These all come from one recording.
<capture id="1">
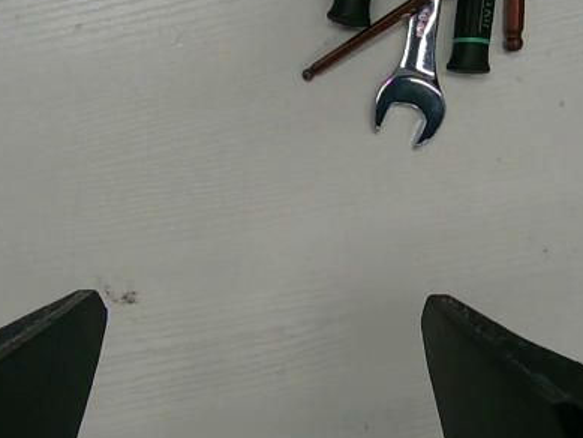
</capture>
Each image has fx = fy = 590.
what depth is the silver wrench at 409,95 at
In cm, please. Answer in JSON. {"value_cm": 27.6}
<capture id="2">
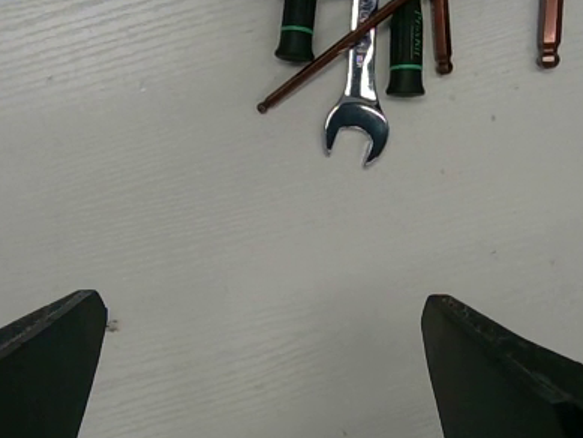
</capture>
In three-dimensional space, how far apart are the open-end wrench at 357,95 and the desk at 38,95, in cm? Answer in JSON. {"value_cm": 15.9}
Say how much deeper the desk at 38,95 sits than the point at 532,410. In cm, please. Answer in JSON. {"value_cm": 20.3}
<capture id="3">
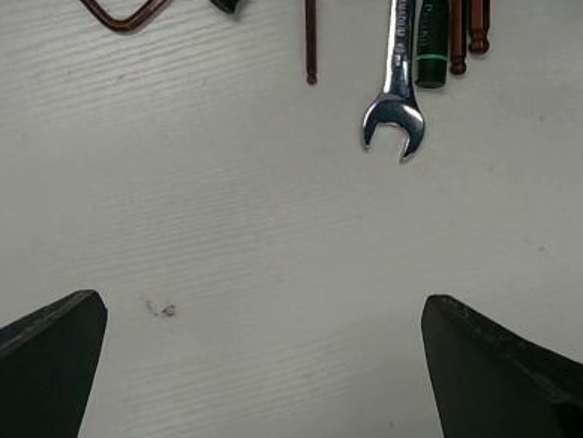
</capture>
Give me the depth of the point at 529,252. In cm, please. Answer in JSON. {"value_cm": 32.7}
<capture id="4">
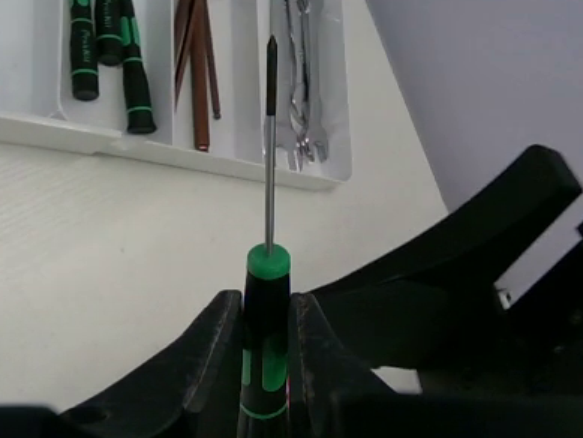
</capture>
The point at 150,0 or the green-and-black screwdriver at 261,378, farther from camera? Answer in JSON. {"value": "point at 150,0"}
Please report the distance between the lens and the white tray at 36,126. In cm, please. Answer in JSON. {"value_cm": 31.3}
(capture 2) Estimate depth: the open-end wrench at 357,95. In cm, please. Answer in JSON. {"value_cm": 30.2}
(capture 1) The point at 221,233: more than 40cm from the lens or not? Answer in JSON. {"value": false}
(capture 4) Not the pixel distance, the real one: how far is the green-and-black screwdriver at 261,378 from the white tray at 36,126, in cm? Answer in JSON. {"value_cm": 22.8}
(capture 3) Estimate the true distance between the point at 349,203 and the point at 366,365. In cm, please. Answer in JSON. {"value_cm": 9.2}
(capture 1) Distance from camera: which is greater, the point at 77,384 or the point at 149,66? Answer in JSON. {"value": "point at 149,66"}
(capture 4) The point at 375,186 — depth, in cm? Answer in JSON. {"value_cm": 58.6}
